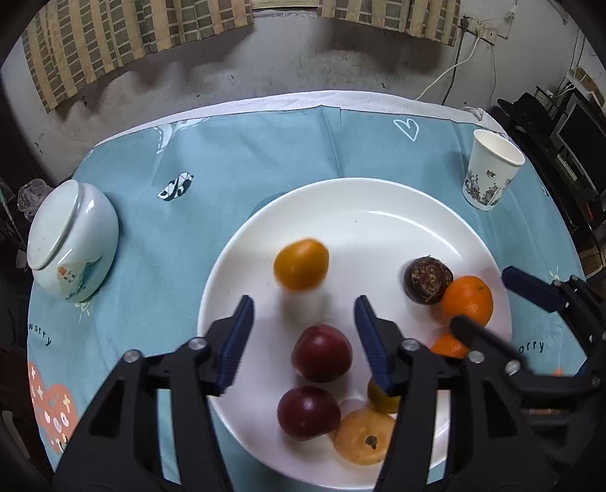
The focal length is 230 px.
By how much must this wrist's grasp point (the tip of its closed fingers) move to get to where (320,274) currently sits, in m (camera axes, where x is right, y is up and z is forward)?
(0.012, 0.011, 0.030)

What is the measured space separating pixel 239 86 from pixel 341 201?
0.733m

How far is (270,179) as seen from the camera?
9.34 inches

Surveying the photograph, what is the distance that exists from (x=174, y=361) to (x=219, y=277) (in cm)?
9.7

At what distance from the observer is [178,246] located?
19.8cm

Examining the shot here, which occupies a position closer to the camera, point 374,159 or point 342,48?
point 374,159

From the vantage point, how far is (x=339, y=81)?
0.698m

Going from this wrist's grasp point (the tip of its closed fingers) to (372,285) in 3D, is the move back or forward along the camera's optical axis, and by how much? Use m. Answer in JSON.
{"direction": "forward", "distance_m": 0.051}

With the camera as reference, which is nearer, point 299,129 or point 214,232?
point 214,232

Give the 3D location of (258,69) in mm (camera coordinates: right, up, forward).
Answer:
(-148, 578, 620)

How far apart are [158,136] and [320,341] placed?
0.359 m

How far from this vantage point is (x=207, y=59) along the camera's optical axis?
54.4cm

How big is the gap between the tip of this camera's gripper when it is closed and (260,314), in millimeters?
54

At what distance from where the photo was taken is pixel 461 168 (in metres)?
0.251

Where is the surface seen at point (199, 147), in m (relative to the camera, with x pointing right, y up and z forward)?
(-0.134, 0.120, 0.264)

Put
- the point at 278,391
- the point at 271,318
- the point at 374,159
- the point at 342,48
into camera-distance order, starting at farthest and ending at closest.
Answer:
the point at 342,48, the point at 374,159, the point at 271,318, the point at 278,391

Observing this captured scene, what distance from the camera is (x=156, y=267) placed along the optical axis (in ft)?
0.617

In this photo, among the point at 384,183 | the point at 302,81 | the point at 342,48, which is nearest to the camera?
the point at 384,183

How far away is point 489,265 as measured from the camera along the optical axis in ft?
0.526

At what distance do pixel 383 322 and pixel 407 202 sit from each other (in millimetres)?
140

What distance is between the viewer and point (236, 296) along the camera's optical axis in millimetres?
163

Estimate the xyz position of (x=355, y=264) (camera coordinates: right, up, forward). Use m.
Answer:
(0.044, -0.020, 0.189)

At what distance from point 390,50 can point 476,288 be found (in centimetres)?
84.7

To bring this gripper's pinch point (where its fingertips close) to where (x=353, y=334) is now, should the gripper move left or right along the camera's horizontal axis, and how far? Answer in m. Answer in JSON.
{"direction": "right", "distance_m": 0.039}

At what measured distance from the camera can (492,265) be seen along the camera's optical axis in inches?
6.26

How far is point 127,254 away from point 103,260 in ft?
0.095

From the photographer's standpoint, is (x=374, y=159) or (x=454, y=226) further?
(x=374, y=159)
